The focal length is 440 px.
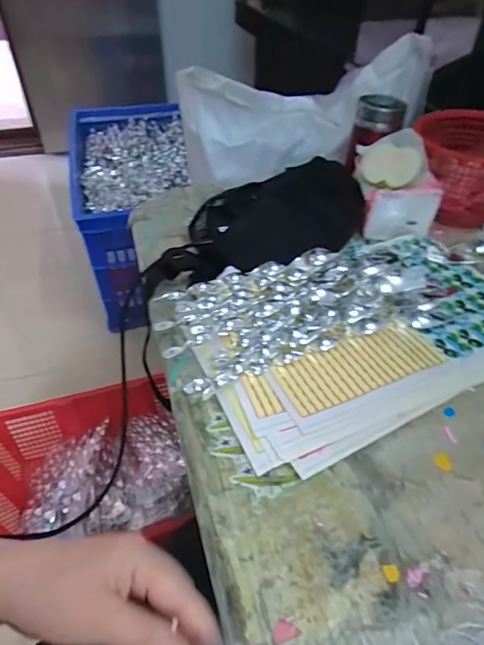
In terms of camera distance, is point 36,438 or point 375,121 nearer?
point 375,121

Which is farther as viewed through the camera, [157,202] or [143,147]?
[143,147]

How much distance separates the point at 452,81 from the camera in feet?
3.05

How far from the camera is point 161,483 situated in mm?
826

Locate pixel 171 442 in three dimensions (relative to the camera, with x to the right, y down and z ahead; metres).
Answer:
(-0.146, 0.249, 0.914)

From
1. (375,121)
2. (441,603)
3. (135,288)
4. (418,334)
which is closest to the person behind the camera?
(441,603)

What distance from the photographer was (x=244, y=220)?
57.8cm

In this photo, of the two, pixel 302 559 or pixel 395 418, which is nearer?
pixel 302 559

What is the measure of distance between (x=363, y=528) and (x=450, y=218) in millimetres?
503

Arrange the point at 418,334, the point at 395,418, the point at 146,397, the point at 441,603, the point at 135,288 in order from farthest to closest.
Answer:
the point at 135,288 > the point at 146,397 > the point at 418,334 > the point at 395,418 > the point at 441,603

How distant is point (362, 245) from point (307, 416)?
0.924ft

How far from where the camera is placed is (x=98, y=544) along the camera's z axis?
0.26 metres

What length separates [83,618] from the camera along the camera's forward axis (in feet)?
0.79

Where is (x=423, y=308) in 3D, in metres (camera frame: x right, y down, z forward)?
(0.205, -0.016, 0.499)

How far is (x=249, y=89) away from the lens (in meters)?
0.75

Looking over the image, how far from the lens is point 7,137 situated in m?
2.36

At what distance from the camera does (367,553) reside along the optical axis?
0.34 meters

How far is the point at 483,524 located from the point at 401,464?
74 millimetres

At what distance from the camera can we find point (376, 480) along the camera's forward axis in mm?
378

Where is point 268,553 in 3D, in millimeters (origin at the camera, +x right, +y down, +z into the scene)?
(21, 177, 338)

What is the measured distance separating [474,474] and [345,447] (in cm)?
11.2

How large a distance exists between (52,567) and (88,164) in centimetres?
145.9

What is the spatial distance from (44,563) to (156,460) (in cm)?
65.0
